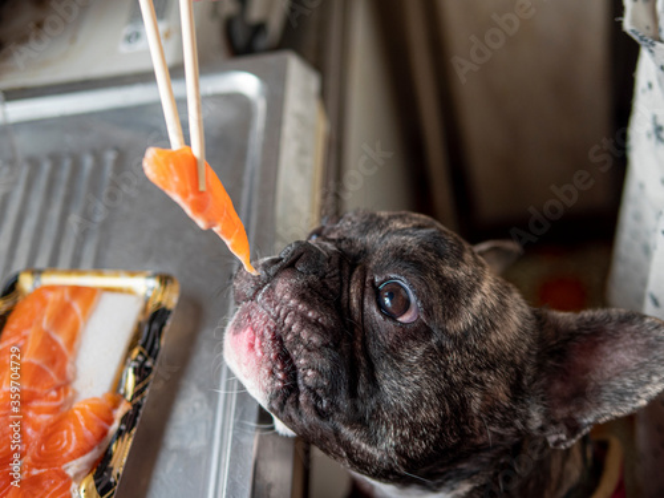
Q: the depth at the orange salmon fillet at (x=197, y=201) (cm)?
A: 41.7
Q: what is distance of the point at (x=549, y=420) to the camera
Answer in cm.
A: 49.6
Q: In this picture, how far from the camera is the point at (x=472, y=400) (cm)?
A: 47.8
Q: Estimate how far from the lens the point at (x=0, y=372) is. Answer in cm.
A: 48.1
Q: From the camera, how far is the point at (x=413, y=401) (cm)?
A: 46.4
